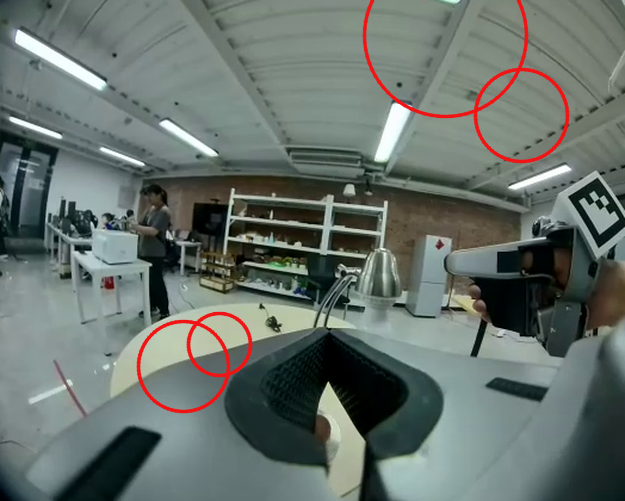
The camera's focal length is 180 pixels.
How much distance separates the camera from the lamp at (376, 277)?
Around 0.20 meters
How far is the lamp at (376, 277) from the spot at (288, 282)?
Around 3.26 meters
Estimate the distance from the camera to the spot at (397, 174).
Around 3.40 meters
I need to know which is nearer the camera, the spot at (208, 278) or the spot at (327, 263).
The spot at (327, 263)
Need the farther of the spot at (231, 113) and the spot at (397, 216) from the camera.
The spot at (397, 216)
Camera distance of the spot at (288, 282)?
Around 3.37 meters
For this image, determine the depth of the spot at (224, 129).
Around 2.53 meters
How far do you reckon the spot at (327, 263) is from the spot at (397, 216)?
Around 1.83 meters
